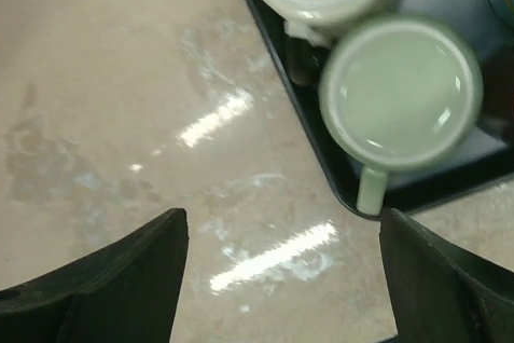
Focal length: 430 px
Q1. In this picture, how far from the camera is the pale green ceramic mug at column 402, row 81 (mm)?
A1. Approximately 211 millimetres.

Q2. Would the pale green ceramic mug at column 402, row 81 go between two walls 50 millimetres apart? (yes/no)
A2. No

